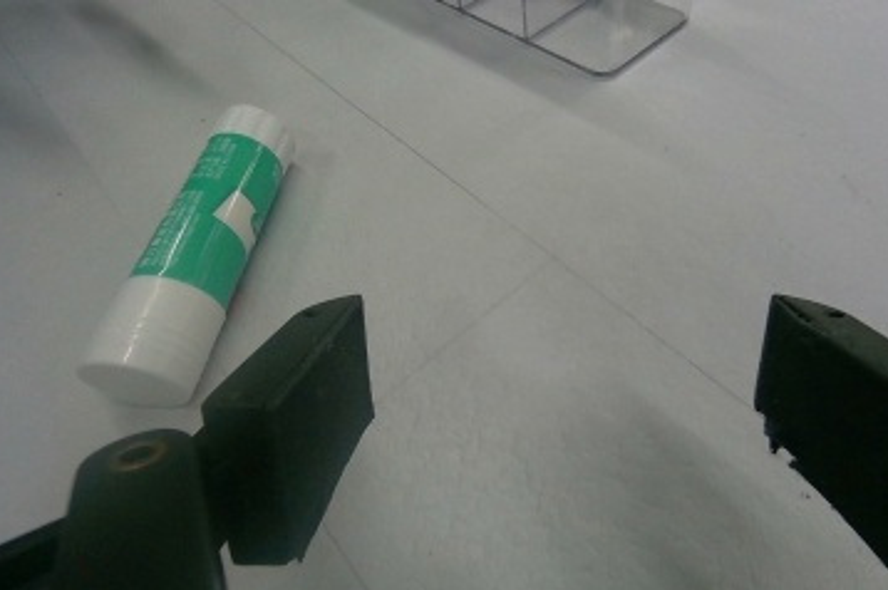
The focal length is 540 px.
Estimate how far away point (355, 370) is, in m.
0.090
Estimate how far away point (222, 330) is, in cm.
15.9
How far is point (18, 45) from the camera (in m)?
0.260
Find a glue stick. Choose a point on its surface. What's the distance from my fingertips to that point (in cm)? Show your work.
Where the fingertips would meet: at (557, 328), depth: about 11.2 cm
Glue stick: at (142, 365), depth: about 12.8 cm
Ahead = object depth - fingertip depth = 12.8 - 11.2 = 1.6 cm
Right of the fingertips: about -9.8 cm
Down from the fingertips: about 1.0 cm
Total distance = sqrt(ahead^2 + right^2 + down^2) = sqrt(1.6^2 + (-9.8)^2 + 1.0^2) = 10.0 cm
